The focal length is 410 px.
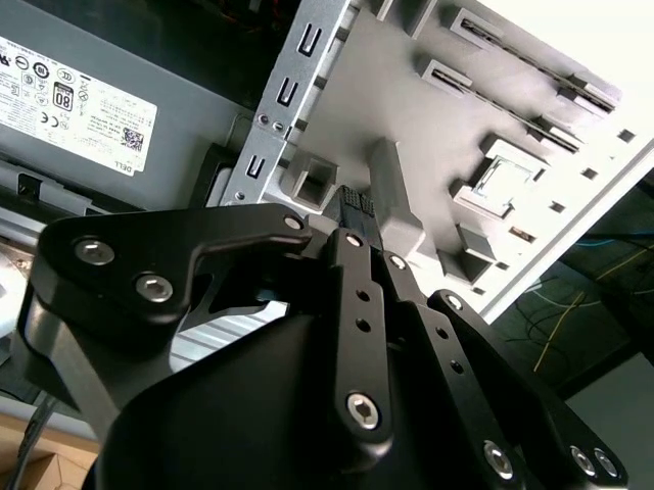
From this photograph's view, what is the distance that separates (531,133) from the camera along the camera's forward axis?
33.3cm

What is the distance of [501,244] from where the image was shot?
1.357 ft

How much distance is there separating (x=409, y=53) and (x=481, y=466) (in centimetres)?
31.0

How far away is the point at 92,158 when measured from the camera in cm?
20.5

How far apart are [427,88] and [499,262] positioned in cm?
20.6

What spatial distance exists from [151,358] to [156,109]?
0.152 meters

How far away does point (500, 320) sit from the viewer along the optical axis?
160.2 centimetres

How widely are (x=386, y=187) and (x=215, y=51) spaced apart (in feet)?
0.449

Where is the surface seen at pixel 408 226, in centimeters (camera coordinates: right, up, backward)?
(4.8, 1.0, -23.7)

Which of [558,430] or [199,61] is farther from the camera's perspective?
[199,61]

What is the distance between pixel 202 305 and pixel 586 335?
6.225 ft

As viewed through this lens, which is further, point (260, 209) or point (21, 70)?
point (21, 70)

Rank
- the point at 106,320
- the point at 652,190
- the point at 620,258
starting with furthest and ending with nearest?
1. the point at 620,258
2. the point at 652,190
3. the point at 106,320

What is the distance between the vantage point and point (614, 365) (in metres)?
1.673

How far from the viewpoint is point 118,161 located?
0.205m

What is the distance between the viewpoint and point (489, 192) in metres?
0.359

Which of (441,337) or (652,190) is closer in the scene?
(441,337)

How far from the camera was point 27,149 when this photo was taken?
20.4 centimetres

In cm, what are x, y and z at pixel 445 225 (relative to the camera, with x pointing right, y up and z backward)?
(11.6, 1.7, -39.5)

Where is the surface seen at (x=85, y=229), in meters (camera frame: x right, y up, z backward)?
(-0.047, 0.003, -0.079)

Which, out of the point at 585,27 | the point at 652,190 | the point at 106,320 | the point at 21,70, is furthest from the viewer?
the point at 652,190

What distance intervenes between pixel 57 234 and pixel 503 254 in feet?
1.375

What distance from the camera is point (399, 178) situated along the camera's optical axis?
28.7 cm
